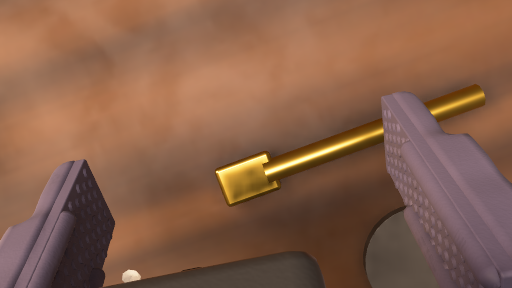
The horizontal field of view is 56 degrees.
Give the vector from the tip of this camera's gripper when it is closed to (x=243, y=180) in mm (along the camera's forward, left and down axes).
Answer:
(44, 0, 9)

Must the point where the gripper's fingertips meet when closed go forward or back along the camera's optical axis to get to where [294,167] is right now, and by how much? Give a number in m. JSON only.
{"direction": "forward", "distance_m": 0.041}

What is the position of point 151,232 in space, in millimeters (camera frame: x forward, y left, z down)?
(212, 46, 39)

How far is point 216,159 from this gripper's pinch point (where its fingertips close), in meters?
0.052

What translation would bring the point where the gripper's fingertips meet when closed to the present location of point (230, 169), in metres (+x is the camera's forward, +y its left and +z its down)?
(0.044, 0.006, 0.005)

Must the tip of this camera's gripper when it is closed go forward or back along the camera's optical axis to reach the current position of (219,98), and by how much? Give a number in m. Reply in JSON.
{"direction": "forward", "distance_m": 0.047}

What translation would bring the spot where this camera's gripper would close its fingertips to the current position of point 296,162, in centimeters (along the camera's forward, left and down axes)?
(4.1, -2.2, 0.1)

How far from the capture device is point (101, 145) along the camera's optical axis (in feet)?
0.681

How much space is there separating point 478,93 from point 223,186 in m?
0.112

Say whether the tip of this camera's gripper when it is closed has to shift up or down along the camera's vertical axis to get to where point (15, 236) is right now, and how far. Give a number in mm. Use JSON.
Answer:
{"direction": "down", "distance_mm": 18}

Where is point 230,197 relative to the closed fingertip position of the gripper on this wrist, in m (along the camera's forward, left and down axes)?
(0.045, 0.006, 0.017)

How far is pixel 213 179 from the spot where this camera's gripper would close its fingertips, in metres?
0.054

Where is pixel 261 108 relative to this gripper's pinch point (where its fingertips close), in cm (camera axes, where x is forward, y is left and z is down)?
(4.8, -0.8, -2.1)

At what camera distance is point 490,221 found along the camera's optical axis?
0.309 feet

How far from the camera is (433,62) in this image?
203mm

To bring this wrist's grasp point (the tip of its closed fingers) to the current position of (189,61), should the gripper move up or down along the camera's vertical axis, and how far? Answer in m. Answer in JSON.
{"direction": "up", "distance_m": 0.041}

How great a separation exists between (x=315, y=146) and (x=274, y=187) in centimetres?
2.5

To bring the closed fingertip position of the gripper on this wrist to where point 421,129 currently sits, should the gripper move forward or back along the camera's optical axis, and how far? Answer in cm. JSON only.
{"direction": "back", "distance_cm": 3.1}

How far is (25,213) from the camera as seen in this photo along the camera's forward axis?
0.693 ft
